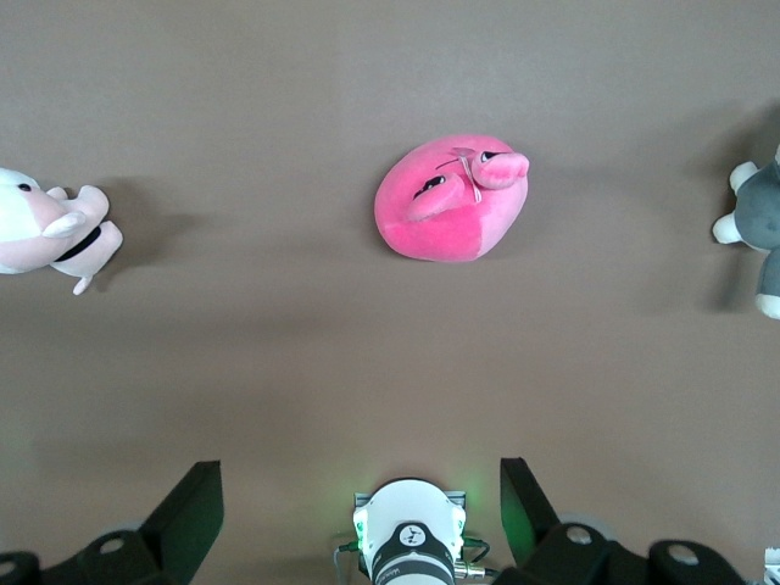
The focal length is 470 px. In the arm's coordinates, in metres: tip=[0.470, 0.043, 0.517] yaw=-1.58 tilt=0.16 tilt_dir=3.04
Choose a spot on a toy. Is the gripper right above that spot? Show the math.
Toy: pixel (451, 198)
Where the gripper would land: (386, 242)
Offset right in the image ≈ 0.069 m
Offset up in the image ≈ 0.064 m
Image right, in the arm's axes = (cos(yaw), sin(yaw)) = (cos(-1.58), sin(-1.58)) = (-0.009, -1.000)
Image up, in the arm's axes = (-sin(yaw), cos(yaw)) = (1.000, -0.009)
Move = offset right × image right + offset up × image up = 0.069 × (-0.009, -1.000) + 0.064 × (1.000, -0.009) = (0.063, -0.070) m
Target = tip + move = (0.470, 0.043) + (0.063, -0.070) = (0.533, -0.027) m
Distance to move = √(0.063² + (-0.070)²) = 0.094 m
Lined up (within 0.02 m)? 0.094 ≥ 0.02, so no
